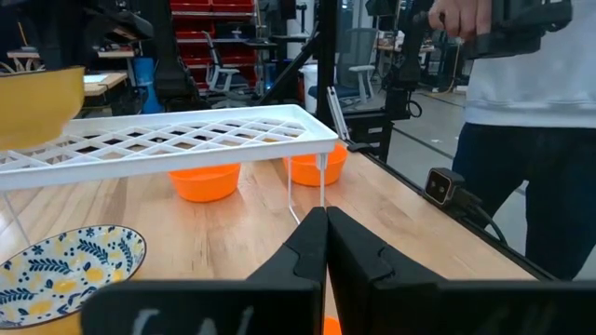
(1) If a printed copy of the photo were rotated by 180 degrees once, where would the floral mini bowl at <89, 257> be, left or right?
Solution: Right
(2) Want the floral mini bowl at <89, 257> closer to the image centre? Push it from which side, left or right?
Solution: Left
